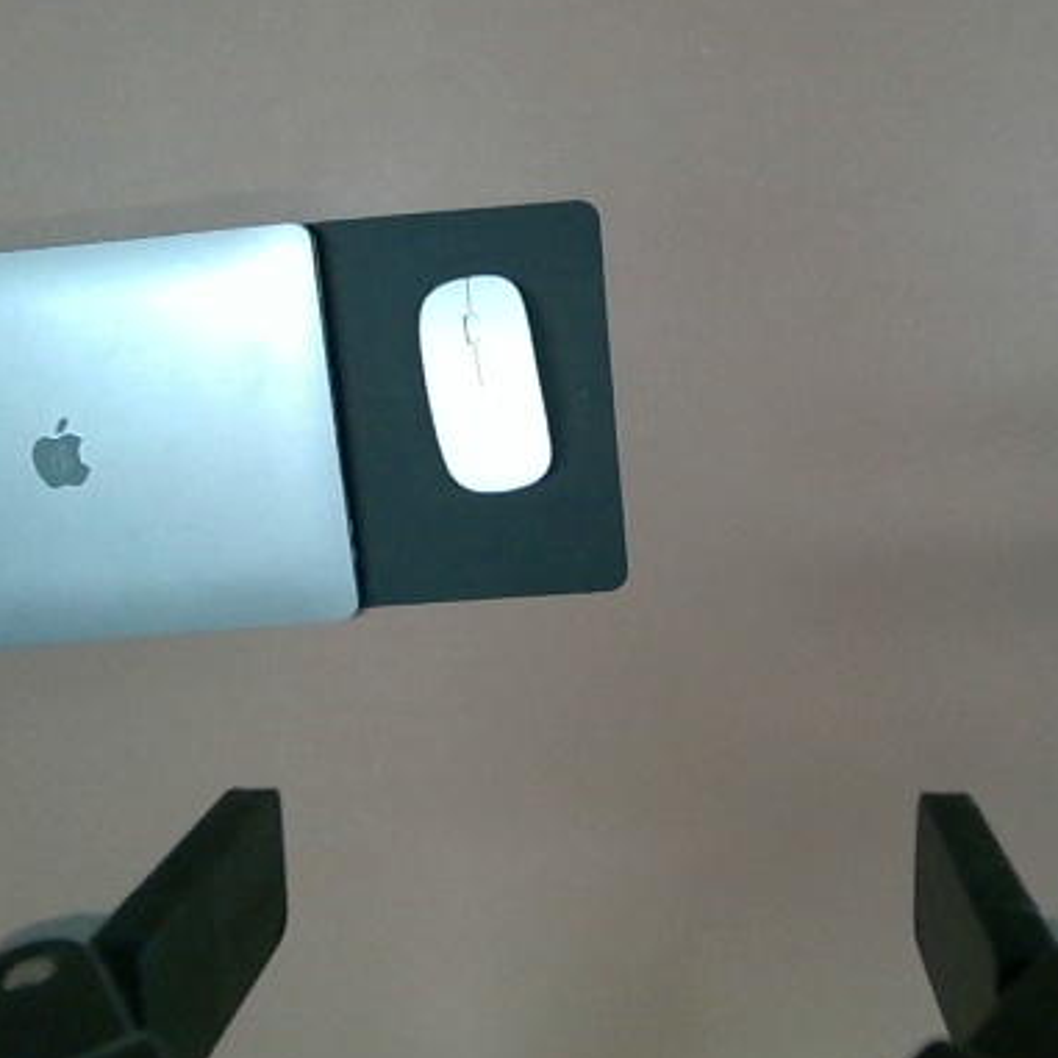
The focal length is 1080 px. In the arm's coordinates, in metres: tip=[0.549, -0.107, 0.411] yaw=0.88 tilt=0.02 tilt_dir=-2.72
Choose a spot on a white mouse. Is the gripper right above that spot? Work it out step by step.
White mouse: at (481, 376)
Going straight down, the gripper lands at: (663, 497)
Gap right in the image ≈ -0.092 m
Gap up in the image ≈ 0.067 m
Image right, in the arm's axes = (cos(yaw), sin(yaw)) = (cos(0.88), sin(0.88)) = (0.637, 0.771)
Image up, in the arm's axes = (-sin(yaw), cos(yaw)) = (-0.771, 0.637)
Move = gap right · image right + gap up · image up = -0.092 · (0.637, 0.771) + 0.067 · (-0.771, 0.637) = (-0.110, -0.028) m
Target = tip + move = (0.549, -0.107) + (-0.110, -0.028) = (0.439, -0.135) m
Distance to move = √((-0.110)² + (-0.028)²) = 0.114 m
Lined up (within 0.02 m)? 0.114 ≥ 0.02, so no
